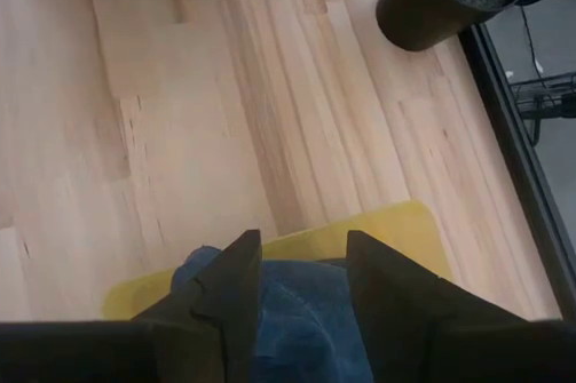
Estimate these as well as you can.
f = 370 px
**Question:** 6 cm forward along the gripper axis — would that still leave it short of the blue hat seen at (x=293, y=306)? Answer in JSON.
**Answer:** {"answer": true}

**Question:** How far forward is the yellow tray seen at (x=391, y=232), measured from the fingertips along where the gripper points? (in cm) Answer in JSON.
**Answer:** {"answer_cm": 22.9}

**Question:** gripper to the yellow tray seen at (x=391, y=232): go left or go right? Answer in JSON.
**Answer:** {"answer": "right"}

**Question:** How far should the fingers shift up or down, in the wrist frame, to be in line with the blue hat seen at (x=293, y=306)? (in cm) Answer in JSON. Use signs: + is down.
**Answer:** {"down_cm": 10.5}

